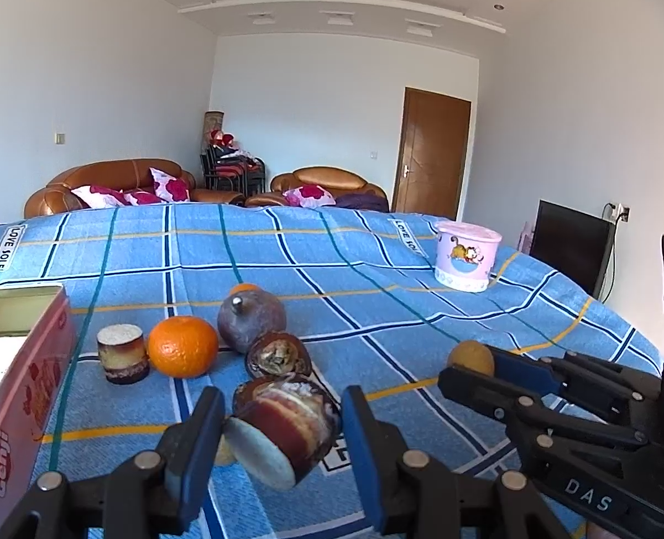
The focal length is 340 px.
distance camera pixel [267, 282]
The distance from the camera to pixel [267, 282] is 36.5 cm.
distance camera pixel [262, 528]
The distance from the camera to pixel [262, 528] is 10.6 cm.
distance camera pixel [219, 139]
The distance from the camera to pixel [219, 139] is 384.1 cm.
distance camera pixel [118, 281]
The distance from the camera to pixel [118, 281] is 30.4 cm.
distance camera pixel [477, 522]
The distance from the camera to pixel [477, 522] is 6.2 cm.
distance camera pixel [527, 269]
The distance from the camera to pixel [527, 269] is 46.2 cm.
